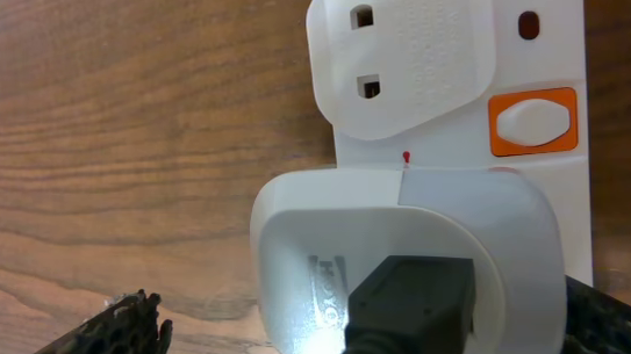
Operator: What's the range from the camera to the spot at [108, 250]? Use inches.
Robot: I'd say 7.8 in.
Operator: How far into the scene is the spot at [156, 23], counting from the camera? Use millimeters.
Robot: 165 mm from the camera.
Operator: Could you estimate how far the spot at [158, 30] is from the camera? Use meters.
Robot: The camera is 0.165 m from the spot at [158, 30].
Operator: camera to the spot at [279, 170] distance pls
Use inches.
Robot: About 6.0 in from the camera.
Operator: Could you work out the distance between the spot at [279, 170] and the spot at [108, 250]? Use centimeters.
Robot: Around 11.1 cm, point to point.
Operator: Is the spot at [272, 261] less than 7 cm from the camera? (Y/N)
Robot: N
